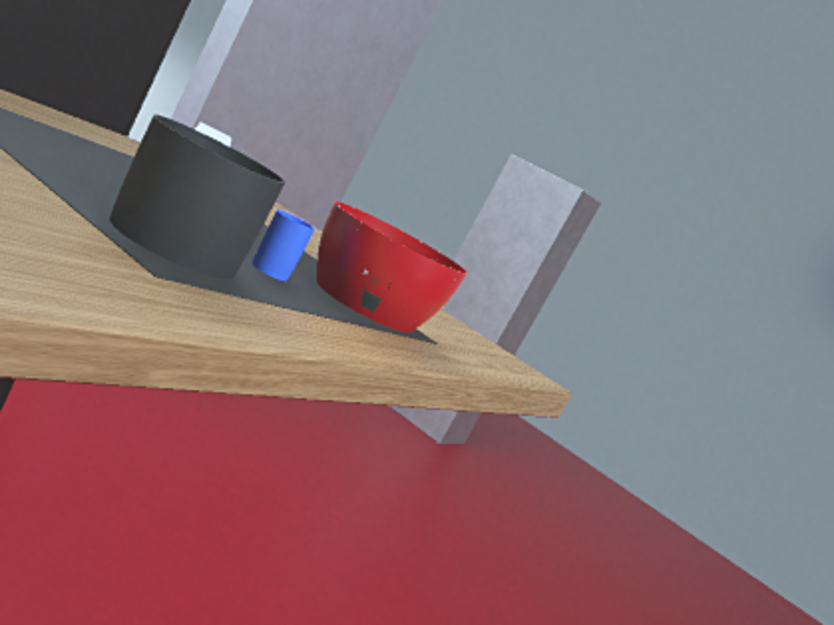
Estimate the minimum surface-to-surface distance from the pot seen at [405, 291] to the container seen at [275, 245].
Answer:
about 24 mm
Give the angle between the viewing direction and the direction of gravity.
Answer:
about 81°
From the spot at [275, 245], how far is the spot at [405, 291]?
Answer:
about 104 mm
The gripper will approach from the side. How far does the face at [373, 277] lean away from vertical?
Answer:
about 14°
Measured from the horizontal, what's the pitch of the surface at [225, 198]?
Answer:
about 89°
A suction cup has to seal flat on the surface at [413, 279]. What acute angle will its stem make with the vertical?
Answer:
about 82°
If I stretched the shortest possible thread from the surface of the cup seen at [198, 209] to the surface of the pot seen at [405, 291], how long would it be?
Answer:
about 89 mm
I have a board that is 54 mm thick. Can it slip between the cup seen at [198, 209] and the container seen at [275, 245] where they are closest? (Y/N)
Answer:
N
